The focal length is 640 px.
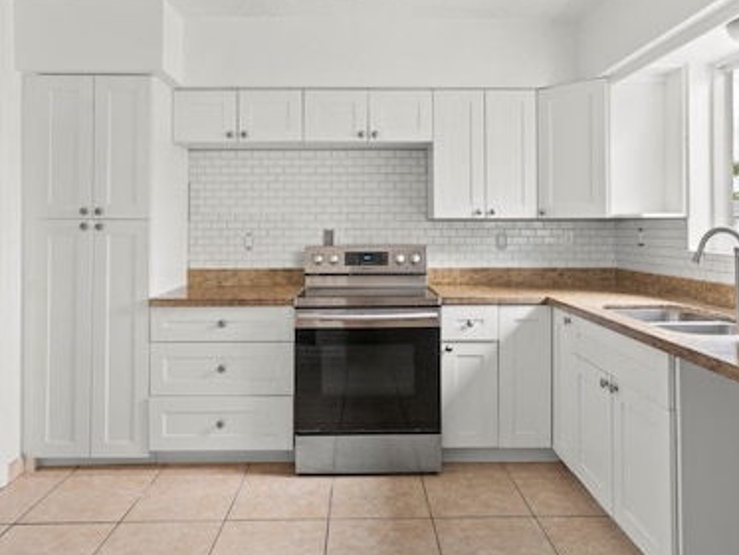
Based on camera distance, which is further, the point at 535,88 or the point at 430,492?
the point at 535,88

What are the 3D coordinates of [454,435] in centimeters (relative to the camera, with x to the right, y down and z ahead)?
(44, 80, 333)

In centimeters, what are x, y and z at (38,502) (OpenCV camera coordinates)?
(-150, 102, 294)

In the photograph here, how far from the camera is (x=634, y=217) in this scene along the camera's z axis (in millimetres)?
3382

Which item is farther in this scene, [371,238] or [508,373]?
[371,238]

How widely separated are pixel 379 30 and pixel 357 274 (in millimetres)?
1389

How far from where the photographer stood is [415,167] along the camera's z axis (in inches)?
153

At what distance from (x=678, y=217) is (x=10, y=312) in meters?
3.37

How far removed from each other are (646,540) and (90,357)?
264cm

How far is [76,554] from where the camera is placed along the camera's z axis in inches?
97.5

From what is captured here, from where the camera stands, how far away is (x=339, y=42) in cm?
353

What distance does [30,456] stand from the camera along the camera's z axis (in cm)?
332

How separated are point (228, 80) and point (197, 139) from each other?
37 cm

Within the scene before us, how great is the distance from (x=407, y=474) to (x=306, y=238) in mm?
1500

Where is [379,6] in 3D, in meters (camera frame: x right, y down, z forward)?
(0.05, -1.43, 3.34)

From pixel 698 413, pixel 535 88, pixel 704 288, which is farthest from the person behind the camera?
pixel 535 88

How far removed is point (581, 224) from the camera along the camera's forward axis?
12.9 feet

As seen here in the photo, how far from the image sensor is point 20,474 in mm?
3266

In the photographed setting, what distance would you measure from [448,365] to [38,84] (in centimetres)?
253

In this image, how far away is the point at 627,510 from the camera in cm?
239

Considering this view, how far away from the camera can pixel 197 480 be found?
10.4ft

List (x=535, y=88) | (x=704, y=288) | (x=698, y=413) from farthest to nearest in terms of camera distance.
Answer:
(x=535, y=88), (x=704, y=288), (x=698, y=413)
